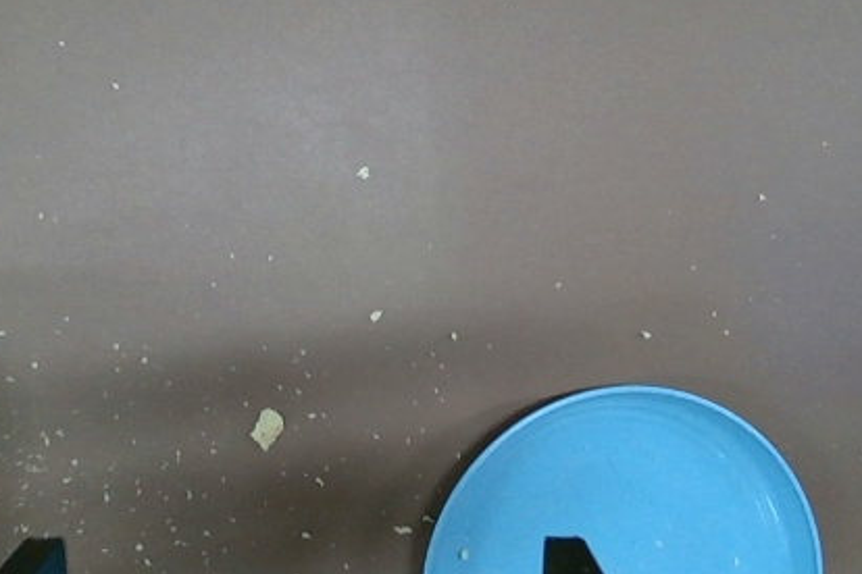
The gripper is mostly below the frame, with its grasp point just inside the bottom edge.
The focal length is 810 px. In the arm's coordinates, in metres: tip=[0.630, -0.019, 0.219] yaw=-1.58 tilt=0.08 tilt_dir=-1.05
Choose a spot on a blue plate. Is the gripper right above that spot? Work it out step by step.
Blue plate: pixel (688, 506)
Where the gripper would land: (306, 357)
Offset right in the picture ~ 0.190 m
Offset up in the picture ~ -0.081 m
Picture right, in the arm's axes = (cos(yaw), sin(yaw)) = (cos(-1.58), sin(-1.58)) = (-0.009, -1.000)
Picture up, in the arm's axes = (-sin(yaw), cos(yaw)) = (1.000, -0.009)
Move = offset right * picture right + offset up * picture up = 0.190 * (-0.009, -1.000) + (-0.081) * (1.000, -0.009) = (-0.083, -0.189) m
Target = tip + move = (0.630, -0.019) + (-0.083, -0.189) = (0.547, -0.208) m
Length of the move = sqrt((-0.083)**2 + (-0.189)**2) = 0.206 m
Lined up (within 0.02 m)? 0.206 >= 0.02, so no
